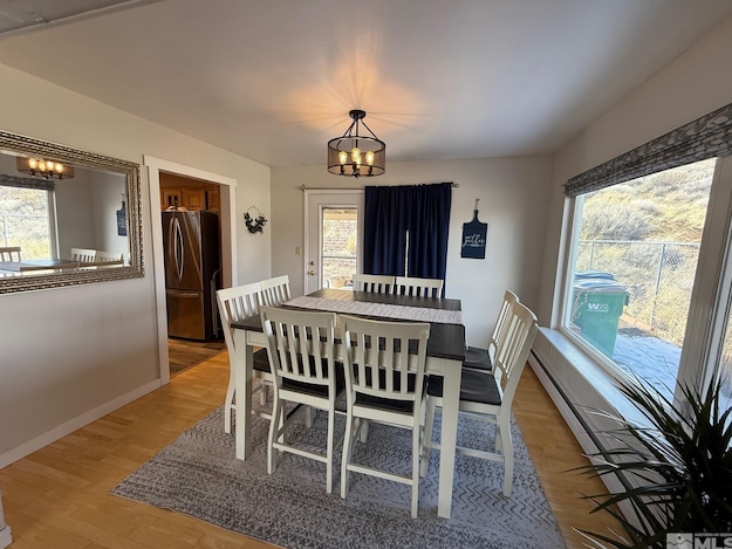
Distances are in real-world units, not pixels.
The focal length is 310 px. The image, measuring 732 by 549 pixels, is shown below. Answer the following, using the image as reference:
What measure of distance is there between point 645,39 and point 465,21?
863mm

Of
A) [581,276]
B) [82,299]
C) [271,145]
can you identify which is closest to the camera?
[82,299]

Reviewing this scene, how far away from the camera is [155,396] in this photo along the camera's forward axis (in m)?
2.69

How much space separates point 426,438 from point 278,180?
3704mm

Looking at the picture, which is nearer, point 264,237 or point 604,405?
point 604,405

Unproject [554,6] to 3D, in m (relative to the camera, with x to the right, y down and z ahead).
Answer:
(0.74, -1.06, 1.23)

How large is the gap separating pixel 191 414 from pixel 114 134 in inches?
87.4

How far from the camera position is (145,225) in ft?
8.50

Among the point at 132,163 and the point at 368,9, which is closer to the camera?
the point at 368,9

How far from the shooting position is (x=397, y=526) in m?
1.57

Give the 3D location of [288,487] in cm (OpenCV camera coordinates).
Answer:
(-44, 120, 178)

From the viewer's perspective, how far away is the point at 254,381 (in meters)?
2.67

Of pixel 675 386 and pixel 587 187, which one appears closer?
pixel 675 386

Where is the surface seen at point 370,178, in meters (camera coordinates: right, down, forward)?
(0.06, -1.20, 3.90)

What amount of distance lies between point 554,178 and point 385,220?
189cm

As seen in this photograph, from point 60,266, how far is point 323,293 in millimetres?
1871

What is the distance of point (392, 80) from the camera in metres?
1.83

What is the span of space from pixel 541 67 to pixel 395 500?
8.14ft

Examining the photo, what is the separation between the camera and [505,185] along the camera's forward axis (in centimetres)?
362

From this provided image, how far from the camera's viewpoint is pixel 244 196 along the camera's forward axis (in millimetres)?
3871

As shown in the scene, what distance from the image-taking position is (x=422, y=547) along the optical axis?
4.80 ft

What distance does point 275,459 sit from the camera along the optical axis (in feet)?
6.33

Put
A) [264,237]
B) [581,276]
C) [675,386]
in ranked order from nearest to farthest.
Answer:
[675,386] < [581,276] < [264,237]
